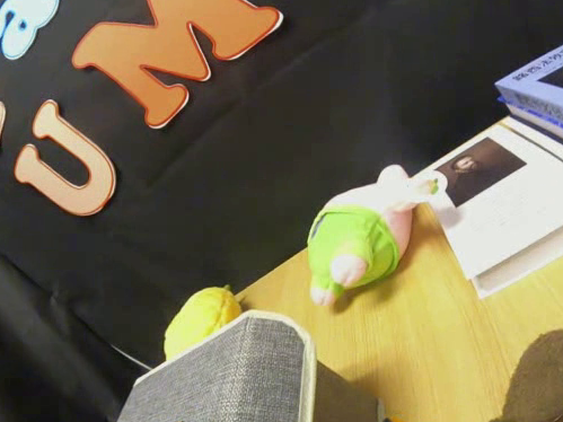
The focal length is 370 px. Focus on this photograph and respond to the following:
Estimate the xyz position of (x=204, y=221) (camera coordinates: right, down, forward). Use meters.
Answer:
(-0.174, 0.025, 0.832)

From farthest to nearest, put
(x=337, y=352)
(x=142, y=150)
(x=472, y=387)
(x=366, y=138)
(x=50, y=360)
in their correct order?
(x=50, y=360)
(x=142, y=150)
(x=366, y=138)
(x=337, y=352)
(x=472, y=387)

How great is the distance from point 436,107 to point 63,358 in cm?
125.2

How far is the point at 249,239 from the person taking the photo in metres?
0.84

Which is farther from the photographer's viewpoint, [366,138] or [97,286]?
[97,286]

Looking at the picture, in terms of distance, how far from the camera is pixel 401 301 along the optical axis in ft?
1.31

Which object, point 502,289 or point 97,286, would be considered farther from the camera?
point 97,286

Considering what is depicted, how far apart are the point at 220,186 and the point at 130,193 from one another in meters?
0.23

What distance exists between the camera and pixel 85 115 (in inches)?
29.14

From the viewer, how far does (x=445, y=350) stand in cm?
29.5

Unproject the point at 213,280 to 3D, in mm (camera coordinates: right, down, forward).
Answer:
(-173, 199, 914)

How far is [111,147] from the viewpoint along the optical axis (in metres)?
0.77

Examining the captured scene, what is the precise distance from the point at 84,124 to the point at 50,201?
0.28 m

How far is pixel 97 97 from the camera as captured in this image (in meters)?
0.72

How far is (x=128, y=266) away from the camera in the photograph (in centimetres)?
93.7

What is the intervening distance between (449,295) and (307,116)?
468mm

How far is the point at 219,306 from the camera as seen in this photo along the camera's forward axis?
1.952 ft

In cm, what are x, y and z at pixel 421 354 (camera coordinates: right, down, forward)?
(13.6, 15.4, 31.2)

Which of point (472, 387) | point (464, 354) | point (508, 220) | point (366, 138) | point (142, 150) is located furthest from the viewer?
point (142, 150)

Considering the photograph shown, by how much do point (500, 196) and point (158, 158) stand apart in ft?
2.16

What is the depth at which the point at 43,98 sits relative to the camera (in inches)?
28.66

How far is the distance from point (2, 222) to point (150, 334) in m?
0.64

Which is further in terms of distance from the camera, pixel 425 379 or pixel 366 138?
pixel 366 138
